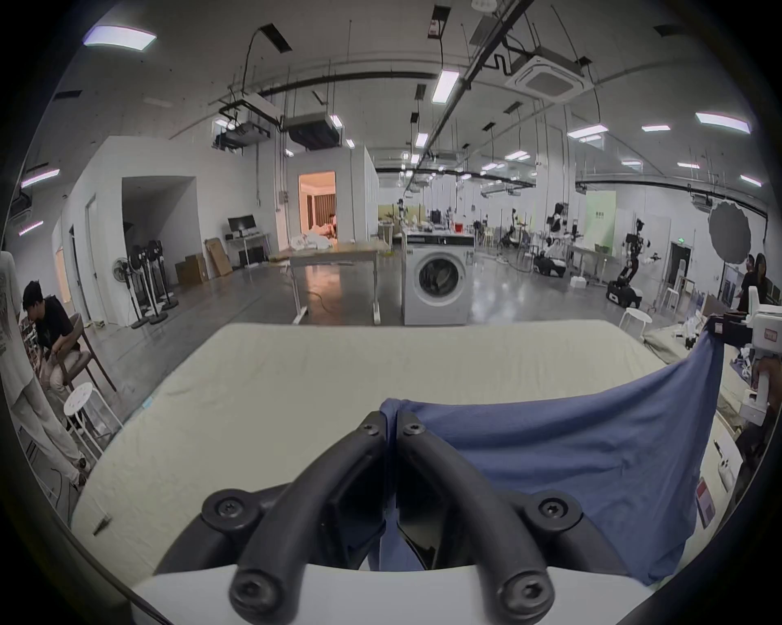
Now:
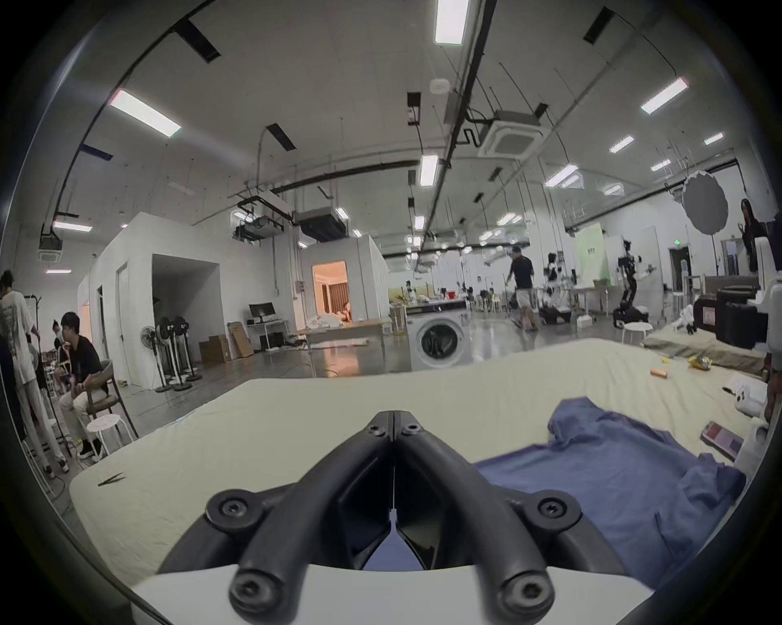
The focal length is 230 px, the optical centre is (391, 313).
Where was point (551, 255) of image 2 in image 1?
[558, 206]
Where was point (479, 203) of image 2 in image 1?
[489, 132]
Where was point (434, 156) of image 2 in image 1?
[454, 74]
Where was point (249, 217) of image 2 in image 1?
[232, 124]
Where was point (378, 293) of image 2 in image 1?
[368, 209]
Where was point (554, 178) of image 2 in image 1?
[579, 131]
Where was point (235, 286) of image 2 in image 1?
[213, 199]
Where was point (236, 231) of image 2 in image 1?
[216, 140]
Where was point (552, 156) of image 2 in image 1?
[581, 109]
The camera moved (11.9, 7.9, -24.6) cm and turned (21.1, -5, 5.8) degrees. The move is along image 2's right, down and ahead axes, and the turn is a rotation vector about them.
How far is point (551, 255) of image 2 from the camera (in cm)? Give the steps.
Same point in image 1: (558, 206)
Lens distortion: too large to triangulate
Depth ≈ 422.5 cm
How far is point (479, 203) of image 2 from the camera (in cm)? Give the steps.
Same point in image 1: (489, 132)
Lens distortion: too large to triangulate
Depth ≈ 858.2 cm
